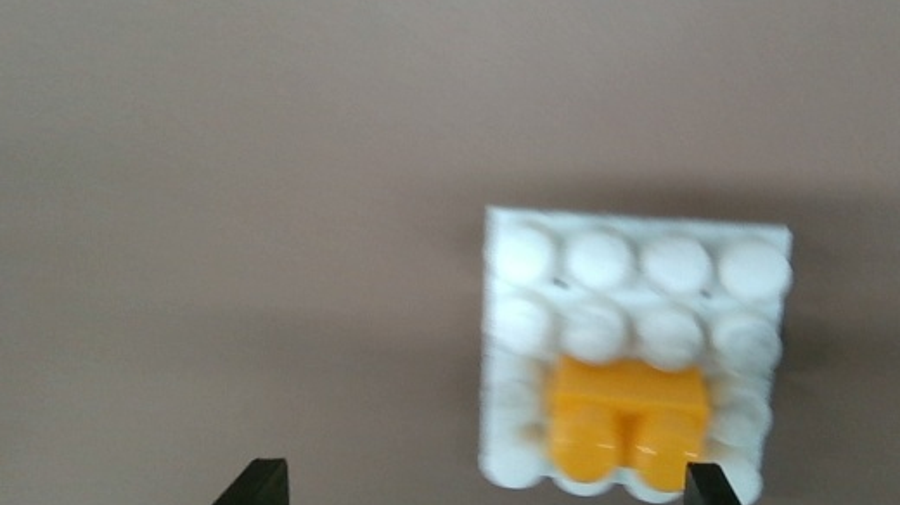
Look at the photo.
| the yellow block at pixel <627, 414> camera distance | 26.6 cm |
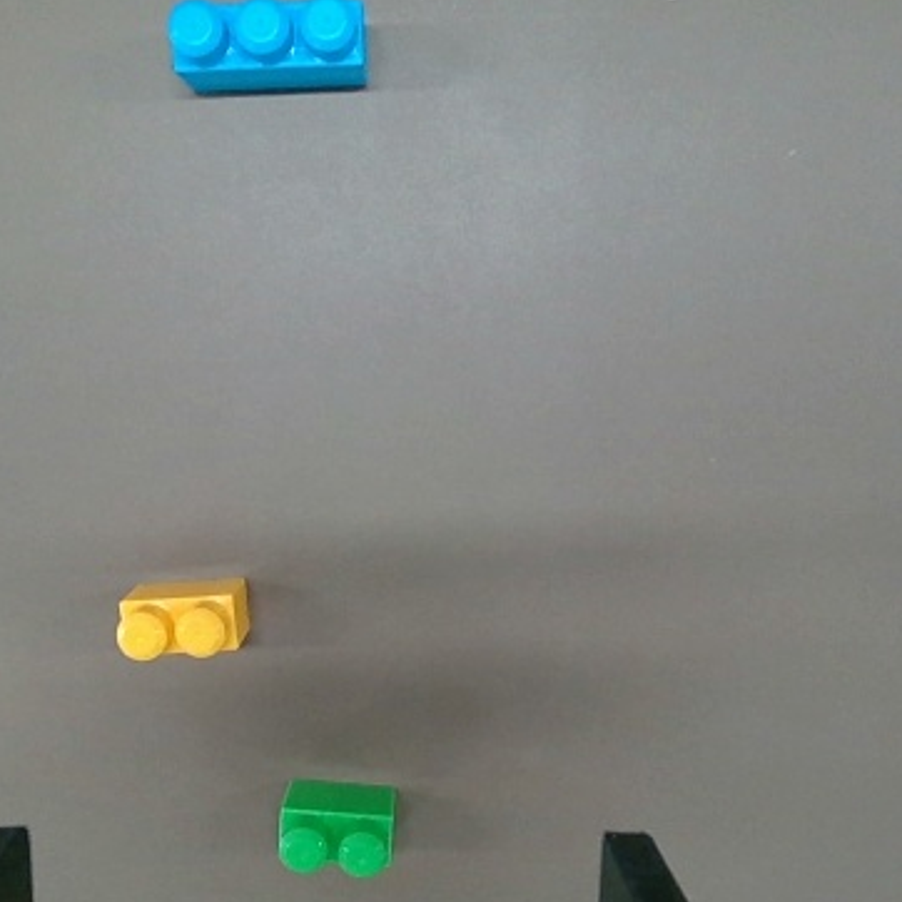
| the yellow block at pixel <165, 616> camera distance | 51.7 cm |
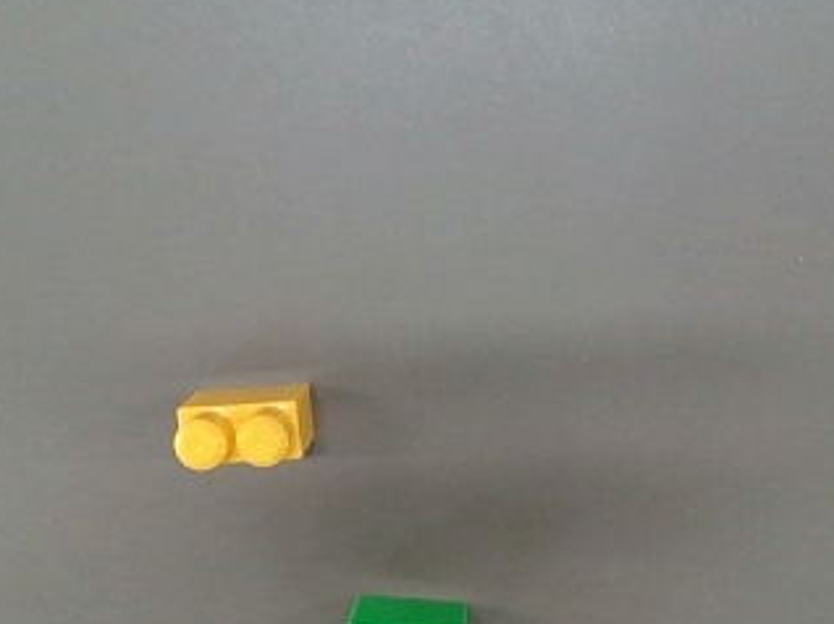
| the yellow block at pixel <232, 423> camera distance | 52.2 cm |
